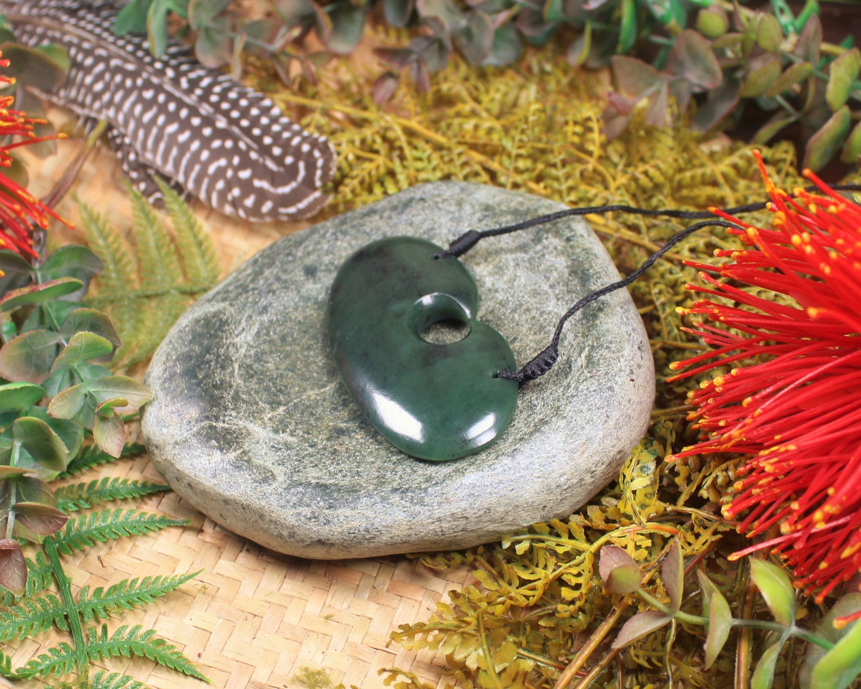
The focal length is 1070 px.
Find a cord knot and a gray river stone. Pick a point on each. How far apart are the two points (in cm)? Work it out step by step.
Cord knot: pixel (533, 367), depth ≈ 22.7 cm
Gray river stone: pixel (319, 440), depth ≈ 23.5 cm
Difference in the image plane ≈ 4.9 cm
Depth difference = 23.5 − 22.7 = 0.8 cm
Total distance = √(difference in the image plane² + depth difference²) = √(4.9² + 0.8²) = 5.0 cm
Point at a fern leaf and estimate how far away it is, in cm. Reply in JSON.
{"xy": [109, 528], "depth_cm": 22.9}
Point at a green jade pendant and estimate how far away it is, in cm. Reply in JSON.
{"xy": [410, 364], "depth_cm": 23.1}
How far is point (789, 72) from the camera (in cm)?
25.6
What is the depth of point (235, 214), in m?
0.285
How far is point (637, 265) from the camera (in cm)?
26.6
